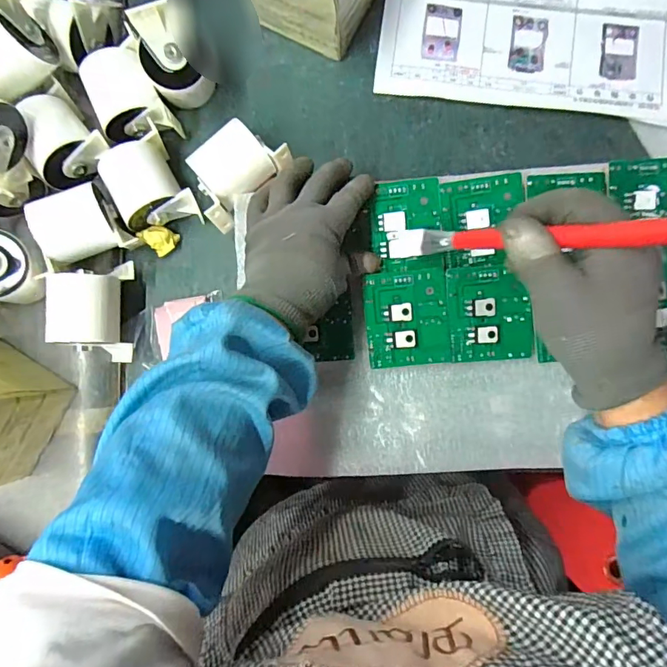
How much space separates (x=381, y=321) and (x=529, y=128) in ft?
0.865

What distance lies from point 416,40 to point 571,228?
1.055ft

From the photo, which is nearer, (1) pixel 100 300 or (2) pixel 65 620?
(2) pixel 65 620

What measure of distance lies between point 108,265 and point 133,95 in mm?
166

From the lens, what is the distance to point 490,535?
1.271 feet

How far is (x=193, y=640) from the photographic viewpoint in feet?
0.807

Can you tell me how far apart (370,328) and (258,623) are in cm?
24.0

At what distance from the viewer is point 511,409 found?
42.4 centimetres

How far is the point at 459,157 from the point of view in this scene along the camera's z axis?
48.6cm

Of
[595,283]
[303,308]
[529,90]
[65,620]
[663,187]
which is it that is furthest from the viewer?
[529,90]

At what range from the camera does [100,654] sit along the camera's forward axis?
202mm

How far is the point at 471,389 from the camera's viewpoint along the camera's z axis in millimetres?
426

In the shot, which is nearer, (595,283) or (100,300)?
(595,283)

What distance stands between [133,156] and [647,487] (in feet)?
1.588

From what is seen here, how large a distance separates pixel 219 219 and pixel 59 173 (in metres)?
0.161

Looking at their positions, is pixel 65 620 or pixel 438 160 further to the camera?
pixel 438 160

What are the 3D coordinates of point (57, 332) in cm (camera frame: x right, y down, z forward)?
(-24.6, -0.1, 42.4)

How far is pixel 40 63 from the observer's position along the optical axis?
1.429ft

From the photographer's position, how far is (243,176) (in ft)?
1.457

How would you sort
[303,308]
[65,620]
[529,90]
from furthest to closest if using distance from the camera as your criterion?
[529,90] > [303,308] > [65,620]

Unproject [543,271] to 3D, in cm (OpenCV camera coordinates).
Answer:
(12.3, -3.6, 27.7)

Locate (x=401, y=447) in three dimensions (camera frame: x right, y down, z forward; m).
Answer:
(0.059, 0.100, 0.416)

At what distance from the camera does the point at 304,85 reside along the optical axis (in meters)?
0.501
